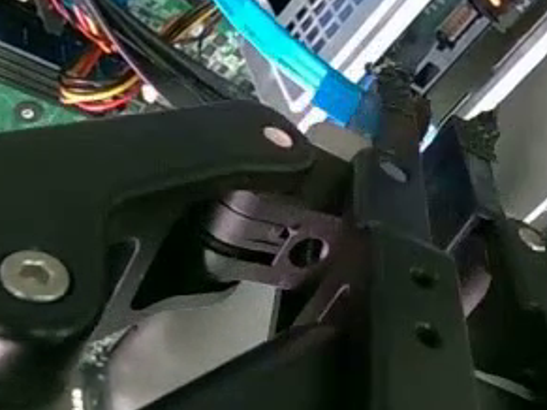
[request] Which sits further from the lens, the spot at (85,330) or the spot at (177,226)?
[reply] The spot at (177,226) is the more distant one.
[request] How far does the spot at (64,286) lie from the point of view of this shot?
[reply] It's roughly 7.2 centimetres from the lens.
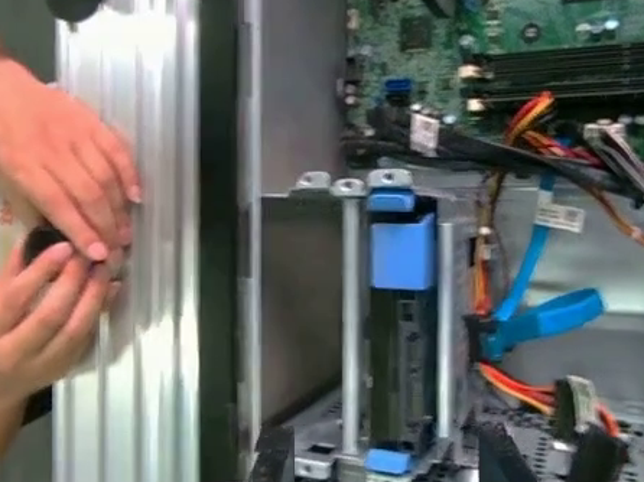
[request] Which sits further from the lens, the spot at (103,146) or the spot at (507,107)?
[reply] The spot at (103,146) is the more distant one.
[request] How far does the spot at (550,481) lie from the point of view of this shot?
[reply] It's roughly 26.4 centimetres from the lens.
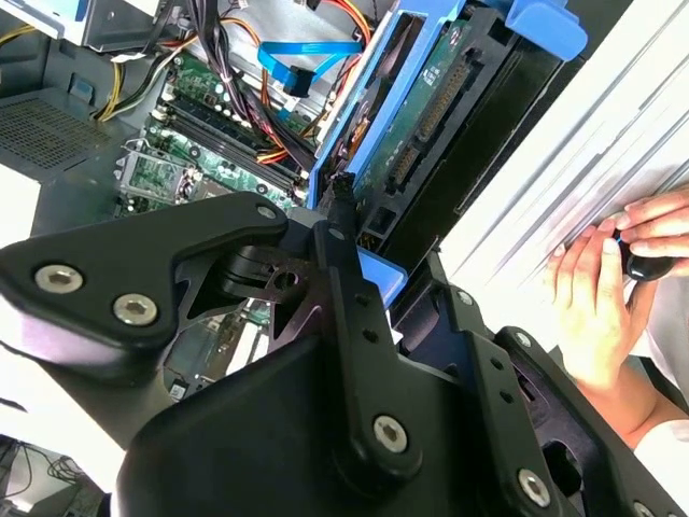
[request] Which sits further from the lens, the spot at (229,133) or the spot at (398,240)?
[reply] The spot at (229,133) is the more distant one.
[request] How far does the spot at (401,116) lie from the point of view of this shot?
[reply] It's roughly 13.2 centimetres from the lens.
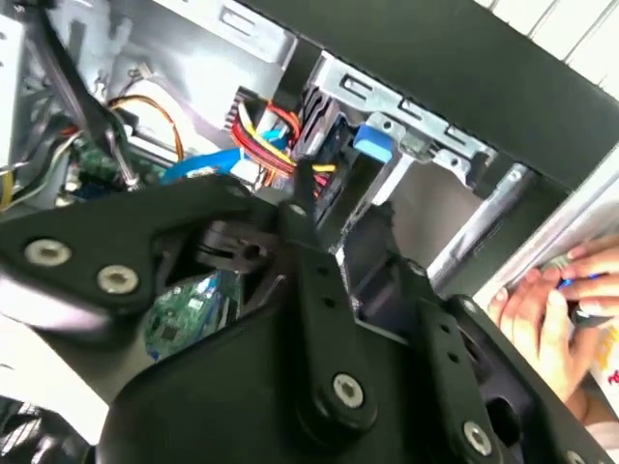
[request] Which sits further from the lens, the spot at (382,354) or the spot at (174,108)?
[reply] The spot at (174,108) is the more distant one.
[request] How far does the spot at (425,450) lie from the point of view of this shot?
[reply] It's roughly 6.8 centimetres from the lens.
